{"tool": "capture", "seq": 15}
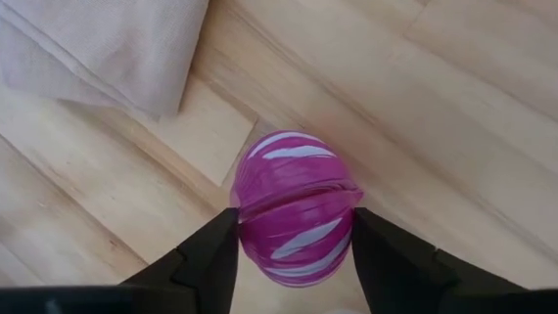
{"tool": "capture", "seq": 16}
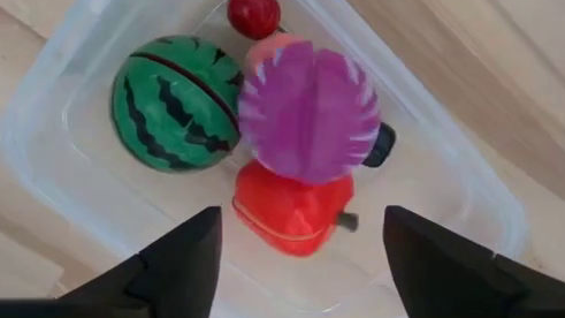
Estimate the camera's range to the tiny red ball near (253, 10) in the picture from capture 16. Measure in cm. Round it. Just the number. 17
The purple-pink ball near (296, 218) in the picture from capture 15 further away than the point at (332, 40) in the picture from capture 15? No
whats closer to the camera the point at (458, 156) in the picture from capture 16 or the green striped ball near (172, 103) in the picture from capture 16 green striped ball near (172, 103) in the picture from capture 16
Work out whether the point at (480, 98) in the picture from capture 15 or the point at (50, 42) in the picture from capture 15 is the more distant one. point at (50, 42) in the picture from capture 15
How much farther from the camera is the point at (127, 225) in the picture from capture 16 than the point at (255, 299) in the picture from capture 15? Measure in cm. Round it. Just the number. 6
